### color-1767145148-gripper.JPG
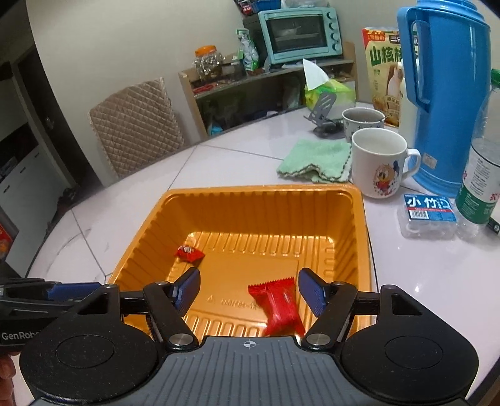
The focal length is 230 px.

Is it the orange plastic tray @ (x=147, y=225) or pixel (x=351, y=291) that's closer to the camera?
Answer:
pixel (x=351, y=291)
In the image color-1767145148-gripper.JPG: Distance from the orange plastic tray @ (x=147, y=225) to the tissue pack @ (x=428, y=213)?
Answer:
37 centimetres
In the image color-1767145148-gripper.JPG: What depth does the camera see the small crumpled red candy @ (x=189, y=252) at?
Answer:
30 centimetres
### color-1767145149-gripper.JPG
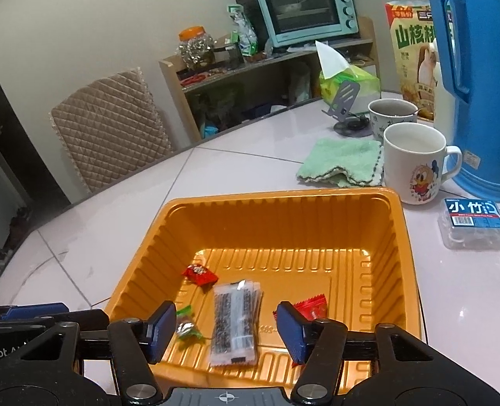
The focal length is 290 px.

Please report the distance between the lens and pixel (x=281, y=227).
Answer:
32 centimetres
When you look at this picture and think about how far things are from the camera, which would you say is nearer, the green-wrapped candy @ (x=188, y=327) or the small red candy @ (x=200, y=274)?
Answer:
the green-wrapped candy
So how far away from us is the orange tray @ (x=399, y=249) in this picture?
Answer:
22 centimetres
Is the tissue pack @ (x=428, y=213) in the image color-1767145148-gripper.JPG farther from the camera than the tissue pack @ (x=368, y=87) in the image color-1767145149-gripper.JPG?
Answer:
no
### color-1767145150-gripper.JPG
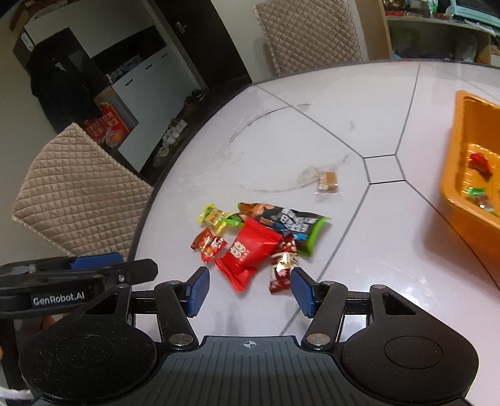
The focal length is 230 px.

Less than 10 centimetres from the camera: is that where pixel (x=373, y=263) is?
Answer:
no
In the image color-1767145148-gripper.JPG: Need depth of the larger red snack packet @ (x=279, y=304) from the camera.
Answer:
21 centimetres
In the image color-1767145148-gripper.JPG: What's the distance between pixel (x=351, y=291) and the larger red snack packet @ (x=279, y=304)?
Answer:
13 centimetres
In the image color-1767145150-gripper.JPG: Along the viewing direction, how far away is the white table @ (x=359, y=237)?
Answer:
21 centimetres
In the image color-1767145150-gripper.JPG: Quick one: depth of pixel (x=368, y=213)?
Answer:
22 centimetres
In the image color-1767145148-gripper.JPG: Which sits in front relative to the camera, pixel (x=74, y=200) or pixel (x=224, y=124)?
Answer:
pixel (x=224, y=124)
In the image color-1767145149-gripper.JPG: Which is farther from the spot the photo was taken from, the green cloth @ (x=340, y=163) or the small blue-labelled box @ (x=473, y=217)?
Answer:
the green cloth
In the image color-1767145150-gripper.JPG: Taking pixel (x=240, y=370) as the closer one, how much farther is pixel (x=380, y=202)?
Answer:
18 centimetres
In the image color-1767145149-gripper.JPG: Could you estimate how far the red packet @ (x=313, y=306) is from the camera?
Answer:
25 centimetres
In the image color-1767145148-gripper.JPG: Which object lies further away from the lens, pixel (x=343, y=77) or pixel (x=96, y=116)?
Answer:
pixel (x=343, y=77)
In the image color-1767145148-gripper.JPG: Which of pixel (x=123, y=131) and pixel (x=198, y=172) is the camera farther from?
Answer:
pixel (x=123, y=131)
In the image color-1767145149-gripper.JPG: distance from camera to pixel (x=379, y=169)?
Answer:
39 centimetres
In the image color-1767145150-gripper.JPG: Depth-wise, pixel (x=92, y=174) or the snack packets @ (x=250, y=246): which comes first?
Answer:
the snack packets @ (x=250, y=246)
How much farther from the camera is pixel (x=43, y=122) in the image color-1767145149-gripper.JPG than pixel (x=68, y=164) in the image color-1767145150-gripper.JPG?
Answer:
48 centimetres
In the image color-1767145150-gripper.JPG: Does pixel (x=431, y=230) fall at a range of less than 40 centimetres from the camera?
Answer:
yes
